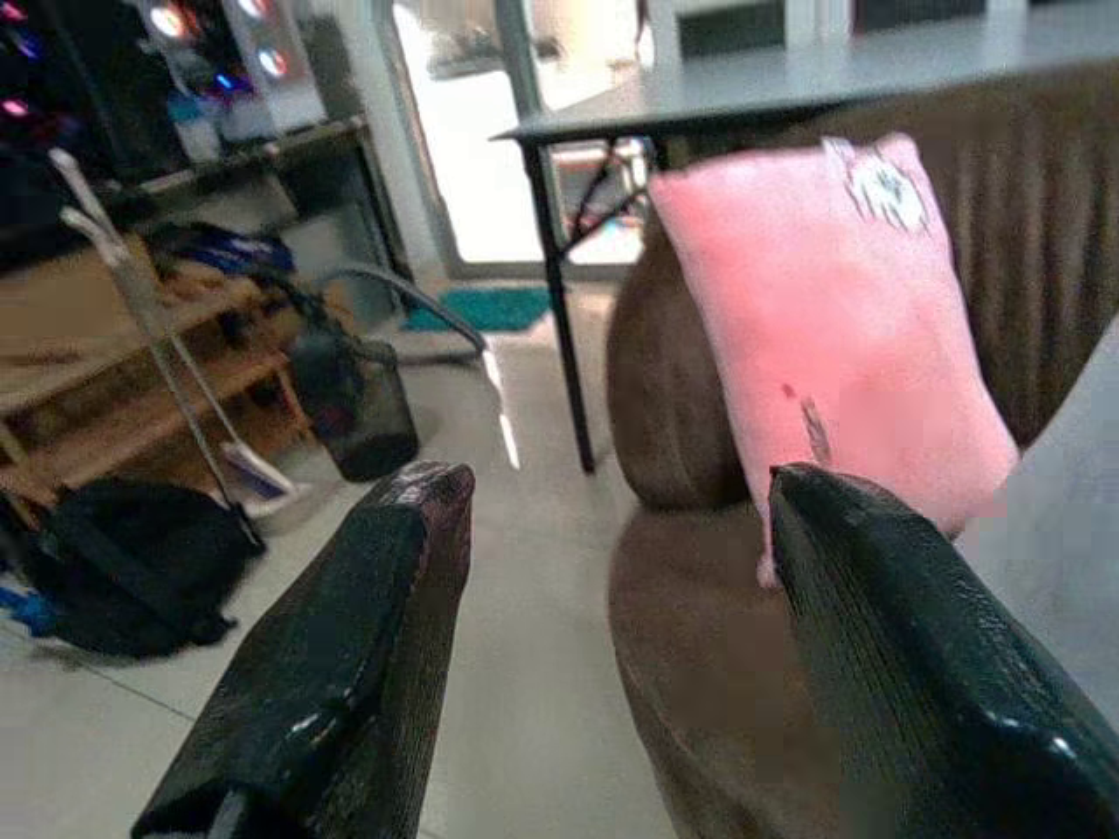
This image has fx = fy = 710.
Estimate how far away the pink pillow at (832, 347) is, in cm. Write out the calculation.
Actual size ≈ 22.5 cm
Edge pixels: (721, 379), (963, 311)
Size in pixels = √((963 − 721)² + (379 − 311)²) = 251 px
Depth = focal length × actual size ÷ size in pixels = 710 × 22.5 ÷ 251 = 63.6 cm
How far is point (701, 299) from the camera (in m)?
0.644
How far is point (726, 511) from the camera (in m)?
0.738
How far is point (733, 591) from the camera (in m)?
0.635
